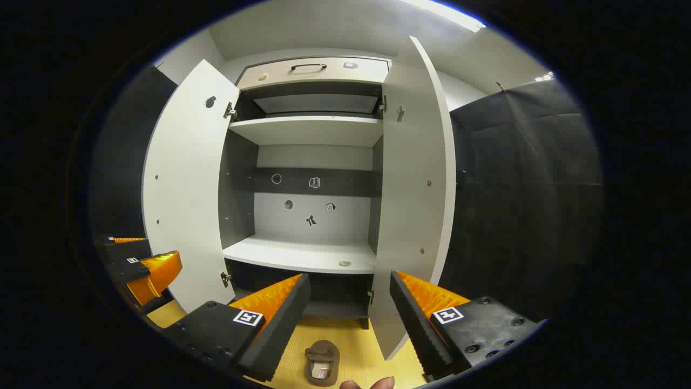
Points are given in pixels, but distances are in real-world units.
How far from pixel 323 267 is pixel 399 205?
0.284m

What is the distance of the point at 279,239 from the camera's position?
0.674 metres

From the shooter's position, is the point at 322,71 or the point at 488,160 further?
the point at 488,160

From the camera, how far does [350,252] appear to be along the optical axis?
57.7cm

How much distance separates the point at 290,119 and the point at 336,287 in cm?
68.7

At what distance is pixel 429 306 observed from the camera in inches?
3.17

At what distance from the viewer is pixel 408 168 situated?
27.5 centimetres

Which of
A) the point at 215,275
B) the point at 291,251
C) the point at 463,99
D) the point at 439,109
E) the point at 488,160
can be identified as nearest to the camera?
the point at 439,109

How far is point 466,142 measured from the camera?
2.905 ft

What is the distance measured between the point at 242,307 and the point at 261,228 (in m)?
0.710

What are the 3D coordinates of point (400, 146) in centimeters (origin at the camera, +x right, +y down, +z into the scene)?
(10.4, -11.5, 31.3)

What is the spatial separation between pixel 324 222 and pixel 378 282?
15.52 inches

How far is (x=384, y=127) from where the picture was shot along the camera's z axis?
1.379 ft

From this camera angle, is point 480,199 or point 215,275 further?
point 480,199

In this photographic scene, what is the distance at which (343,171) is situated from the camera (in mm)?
713

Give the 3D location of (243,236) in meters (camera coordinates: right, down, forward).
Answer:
(-0.417, 0.175, 0.598)

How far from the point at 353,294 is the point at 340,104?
2.724 feet

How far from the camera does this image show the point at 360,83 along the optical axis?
1.376 ft

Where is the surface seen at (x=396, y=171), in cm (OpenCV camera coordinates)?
(10.0, -6.2, 33.4)

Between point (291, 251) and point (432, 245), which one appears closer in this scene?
point (432, 245)

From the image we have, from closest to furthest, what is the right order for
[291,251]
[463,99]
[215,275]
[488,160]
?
[215,275]
[291,251]
[488,160]
[463,99]

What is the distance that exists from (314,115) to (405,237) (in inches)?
26.25

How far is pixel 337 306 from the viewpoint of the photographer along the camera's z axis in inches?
19.06
